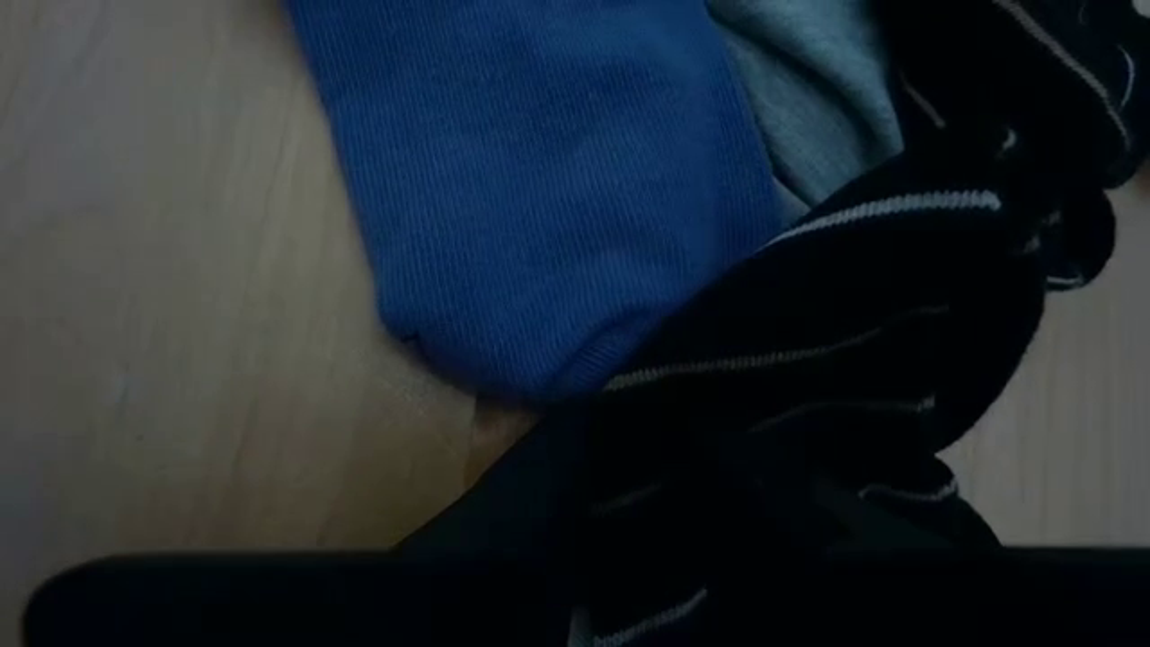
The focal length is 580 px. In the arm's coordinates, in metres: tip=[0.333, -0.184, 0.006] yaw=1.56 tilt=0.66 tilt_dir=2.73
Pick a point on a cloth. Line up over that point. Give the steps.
Cloth: pixel (557, 168)
Going straight down, the gripper lands at: (633, 430)
Gap right in the image ≈ -0.017 m
Gap up in the image ≈ 0.048 m
Image right, in the arm's axes = (cos(yaw), sin(yaw)) = (cos(1.56), sin(1.56)) = (0.011, 1.000)
Image up, in the arm's axes = (-sin(yaw), cos(yaw)) = (-1.000, 0.011)
Move = gap right · image right + gap up · image up = -0.017 · (0.011, 1.000) + 0.048 · (-1.000, 0.011) = (-0.048, -0.016) m
Goal = tip + move = (0.333, -0.184) + (-0.048, -0.016) = (0.285, -0.200) m
Length of the move = √((-0.048)² + (-0.016)²) = 0.051 m
Already lined up (within 0.02 m)? 0.051 ≥ 0.02, so no
